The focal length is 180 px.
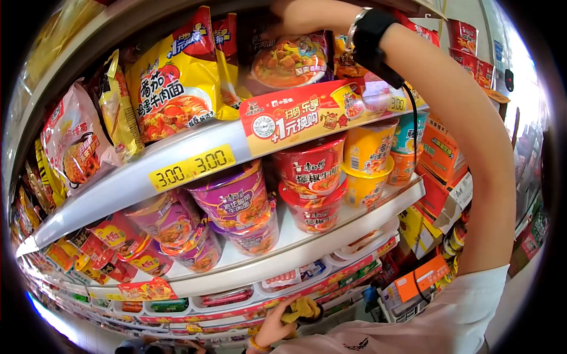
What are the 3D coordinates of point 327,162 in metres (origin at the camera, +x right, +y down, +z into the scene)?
(0.071, -0.015, 0.255)

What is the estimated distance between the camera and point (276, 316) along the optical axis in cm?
28.7

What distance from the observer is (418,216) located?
684 mm

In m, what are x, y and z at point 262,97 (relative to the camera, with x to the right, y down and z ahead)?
(-0.017, -0.079, 0.178)

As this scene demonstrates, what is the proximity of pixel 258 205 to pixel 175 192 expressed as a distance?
130 mm

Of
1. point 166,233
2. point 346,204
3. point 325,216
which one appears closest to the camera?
point 166,233

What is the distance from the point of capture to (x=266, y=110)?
0.181 metres

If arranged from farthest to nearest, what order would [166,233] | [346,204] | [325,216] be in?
[346,204]
[325,216]
[166,233]

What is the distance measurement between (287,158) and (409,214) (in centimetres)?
88.0

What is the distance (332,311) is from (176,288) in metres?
1.185

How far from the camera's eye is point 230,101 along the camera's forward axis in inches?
8.25

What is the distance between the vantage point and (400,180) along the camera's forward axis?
40.0cm

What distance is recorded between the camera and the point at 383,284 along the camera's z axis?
100.8 cm

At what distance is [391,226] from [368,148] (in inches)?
14.27

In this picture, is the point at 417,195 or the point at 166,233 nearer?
the point at 166,233

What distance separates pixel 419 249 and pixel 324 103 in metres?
0.955

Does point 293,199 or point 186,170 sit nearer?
point 186,170

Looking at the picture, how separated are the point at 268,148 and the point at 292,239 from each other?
0.247 m

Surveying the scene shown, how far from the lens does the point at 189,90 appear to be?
16.6 cm

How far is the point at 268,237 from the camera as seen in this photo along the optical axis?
1.085 feet

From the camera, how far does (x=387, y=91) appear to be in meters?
0.208

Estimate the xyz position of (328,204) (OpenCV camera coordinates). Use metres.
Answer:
(0.084, 0.054, 0.296)

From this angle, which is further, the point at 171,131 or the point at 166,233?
the point at 166,233
